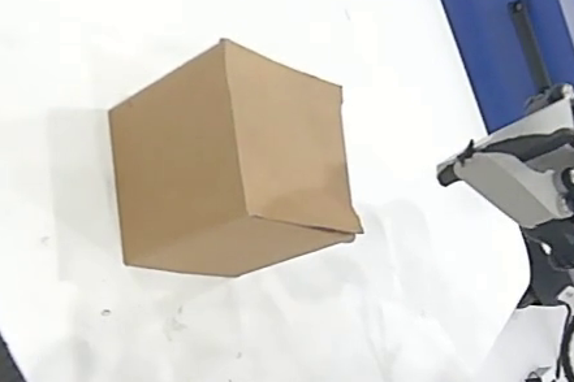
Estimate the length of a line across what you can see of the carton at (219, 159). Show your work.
Physical size: about 11.1 cm
Edges: (114, 174), (343, 142)
Apparent size = sqrt((343 - 114)^2 + (174 - 142)^2) = 231 px
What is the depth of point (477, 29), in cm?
84.4
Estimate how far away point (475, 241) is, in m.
0.69
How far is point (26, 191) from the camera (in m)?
0.26
